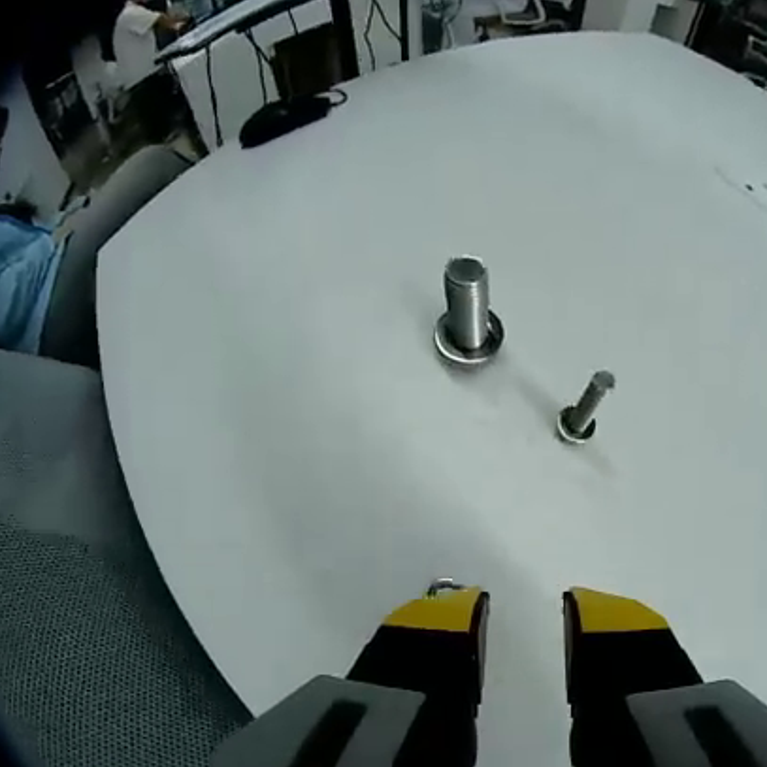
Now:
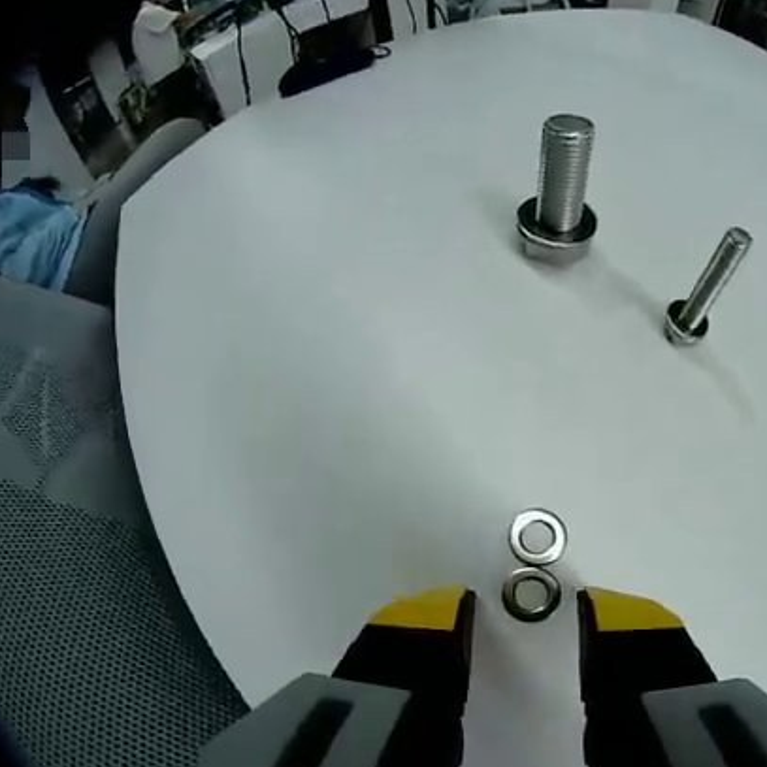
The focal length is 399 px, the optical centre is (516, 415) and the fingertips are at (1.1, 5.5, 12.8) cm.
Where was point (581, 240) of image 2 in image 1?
[487, 354]
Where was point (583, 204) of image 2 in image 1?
[488, 325]
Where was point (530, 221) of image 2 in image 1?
[444, 334]
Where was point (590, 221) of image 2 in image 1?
[497, 333]
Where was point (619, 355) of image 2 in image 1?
[515, 455]
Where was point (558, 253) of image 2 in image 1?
[468, 364]
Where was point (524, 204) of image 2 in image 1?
[441, 317]
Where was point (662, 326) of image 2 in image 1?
[555, 428]
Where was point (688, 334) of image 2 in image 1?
[576, 437]
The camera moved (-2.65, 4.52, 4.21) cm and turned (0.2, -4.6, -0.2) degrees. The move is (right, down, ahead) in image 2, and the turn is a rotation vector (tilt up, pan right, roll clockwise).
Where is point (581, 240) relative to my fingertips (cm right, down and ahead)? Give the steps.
Match in image 1: (487, 354)
Lens distortion: too large to triangulate
Depth by eye: about 15.9 cm
Right of the camera: about 2.8 cm
Down from the camera: about -7.6 cm
Offset = (right, down, depth) - fingertips = (2.8, -7.6, 15.9) - (1.1, 5.5, 12.8) = (1.7, -13.1, 3.1) cm
Would the fingertips close on that exact spot? no
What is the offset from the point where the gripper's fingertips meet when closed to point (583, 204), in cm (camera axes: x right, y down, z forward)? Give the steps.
Match in image 1: (488, 325)
Lens distortion: too large to triangulate
Depth by eye: about 16.5 cm
Right of the camera: about 3.1 cm
Down from the camera: about -9.8 cm
Offset = (right, down, depth) - fingertips = (3.1, -9.8, 16.5) - (1.1, 5.5, 12.8) = (2.0, -15.3, 3.7) cm
Would the fingertips close on that exact spot? no
